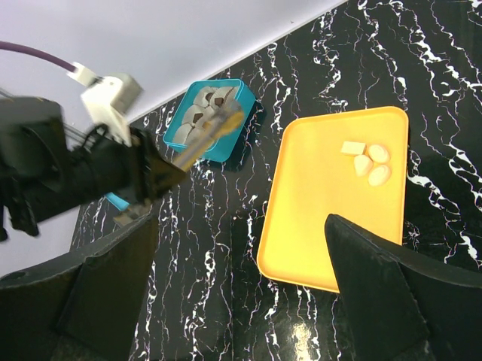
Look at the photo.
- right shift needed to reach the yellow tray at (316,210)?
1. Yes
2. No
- 1
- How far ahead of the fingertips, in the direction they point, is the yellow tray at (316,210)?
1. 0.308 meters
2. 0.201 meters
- 2
